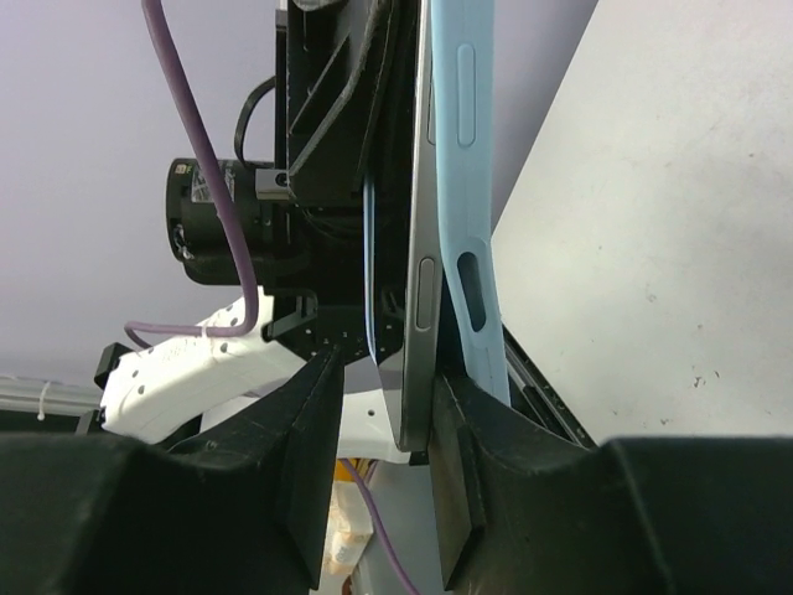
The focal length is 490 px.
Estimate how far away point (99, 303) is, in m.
0.653
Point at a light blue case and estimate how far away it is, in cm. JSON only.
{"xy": [461, 21], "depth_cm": 8.8}
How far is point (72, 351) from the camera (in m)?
0.679
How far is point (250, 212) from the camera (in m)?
0.242
